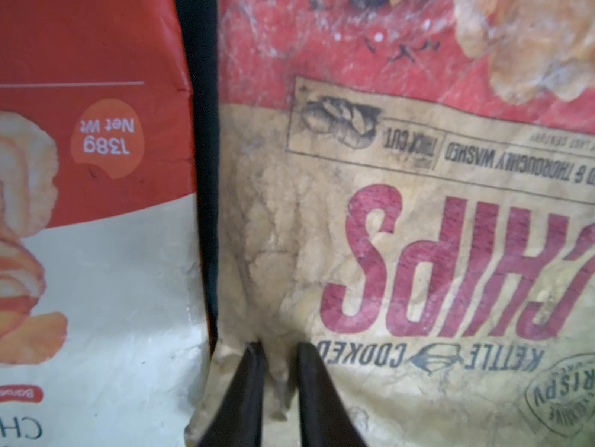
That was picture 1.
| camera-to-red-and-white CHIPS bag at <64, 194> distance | 8.4 cm |
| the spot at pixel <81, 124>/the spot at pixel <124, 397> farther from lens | the spot at pixel <124, 397> |
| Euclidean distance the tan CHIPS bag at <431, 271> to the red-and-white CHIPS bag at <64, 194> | 13.6 cm |
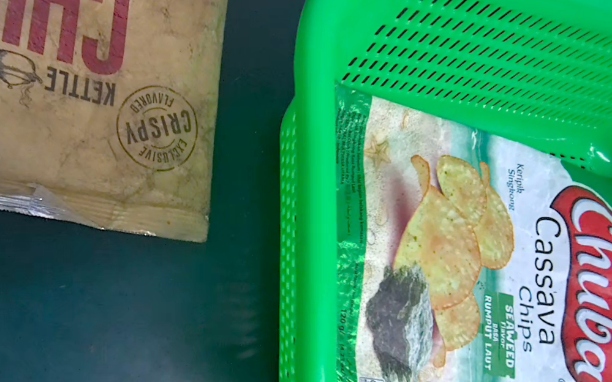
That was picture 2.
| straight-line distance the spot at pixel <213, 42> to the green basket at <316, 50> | 9.3 cm |
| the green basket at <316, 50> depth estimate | 17.3 cm |
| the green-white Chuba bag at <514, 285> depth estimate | 31.3 cm |
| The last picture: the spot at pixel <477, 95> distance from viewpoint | 30.4 cm |
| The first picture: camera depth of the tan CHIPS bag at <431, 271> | 9.7 cm |
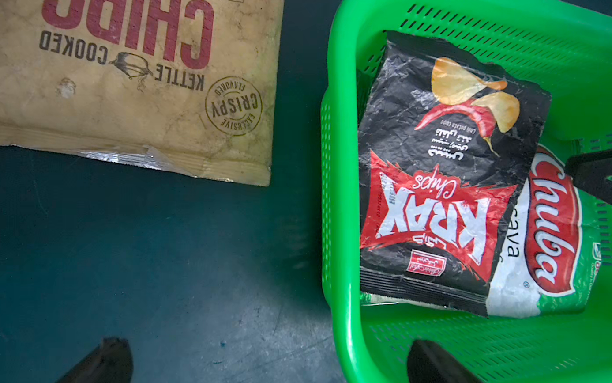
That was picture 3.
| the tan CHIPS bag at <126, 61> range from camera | 19.3 cm |
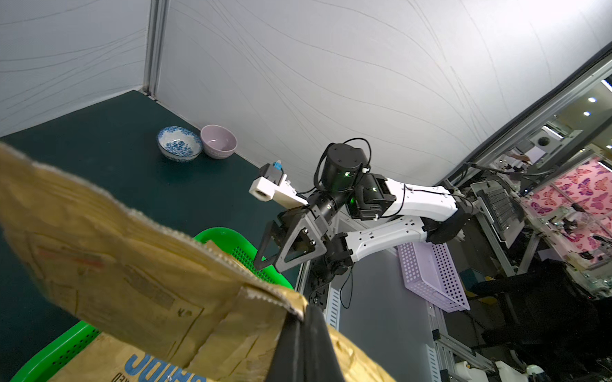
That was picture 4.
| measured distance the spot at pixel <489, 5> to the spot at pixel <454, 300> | 82.0 cm |
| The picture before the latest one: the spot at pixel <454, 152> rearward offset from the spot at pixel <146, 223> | 4.1 cm |
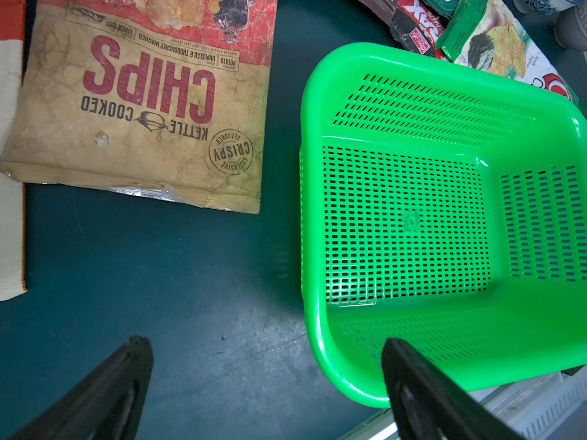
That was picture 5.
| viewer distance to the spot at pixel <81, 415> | 5.9 cm |
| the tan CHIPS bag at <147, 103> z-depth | 21.0 cm |
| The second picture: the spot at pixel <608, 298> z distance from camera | 33.5 cm |
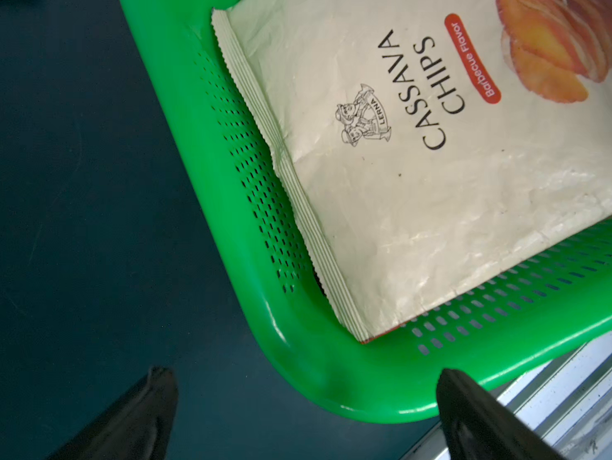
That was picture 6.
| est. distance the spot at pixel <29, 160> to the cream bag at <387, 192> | 25.0 cm |
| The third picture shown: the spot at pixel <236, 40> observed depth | 22.7 cm |
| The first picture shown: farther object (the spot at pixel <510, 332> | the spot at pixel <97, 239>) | the spot at pixel <510, 332> |
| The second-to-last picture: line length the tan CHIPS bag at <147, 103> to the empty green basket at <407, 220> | 30.8 cm |
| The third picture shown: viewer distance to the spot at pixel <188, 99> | 21.0 cm |
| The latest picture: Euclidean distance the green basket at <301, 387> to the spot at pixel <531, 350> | 10.3 cm |
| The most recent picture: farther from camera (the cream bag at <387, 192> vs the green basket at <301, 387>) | the cream bag |
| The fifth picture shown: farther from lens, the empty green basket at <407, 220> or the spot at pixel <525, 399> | the spot at pixel <525, 399> |
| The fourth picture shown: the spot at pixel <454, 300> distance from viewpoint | 81.9 cm |
